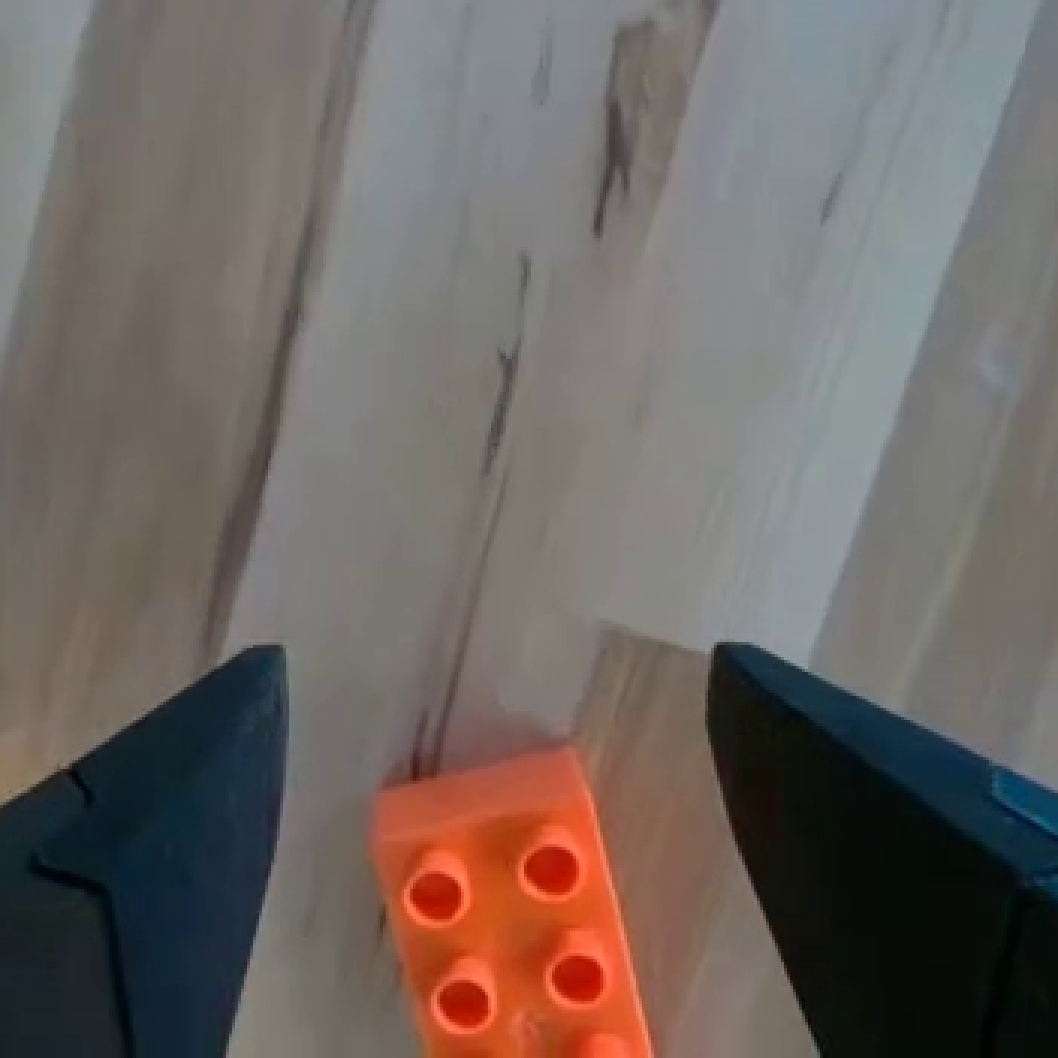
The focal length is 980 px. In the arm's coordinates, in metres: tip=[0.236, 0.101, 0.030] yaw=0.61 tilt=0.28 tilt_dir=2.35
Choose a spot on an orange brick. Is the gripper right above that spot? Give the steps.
Orange brick: at (510, 908)
Spot straight below the gripper: (498, 618)
Error right in the picture ≈ 0.002 m
Error up in the picture ≈ -0.034 m
Picture right, in the arm's axes = (cos(yaw), sin(yaw)) = (cos(0.61), sin(0.61)) = (0.820, 0.573)
Picture up, in the arm's axes = (-sin(yaw), cos(yaw)) = (-0.573, 0.820)
Move = error right × picture right + error up × picture up = 0.002 × (0.820, 0.573) + (-0.034) × (-0.573, 0.820) = (0.021, -0.027) m
Goal = tip + move = (0.236, 0.101) + (0.021, -0.027) = (0.257, 0.074) m
Distance to move = √(0.021² + (-0.027)²) = 0.034 m
Lined up (within 0.02 m)? 0.034 ≥ 0.02, so no
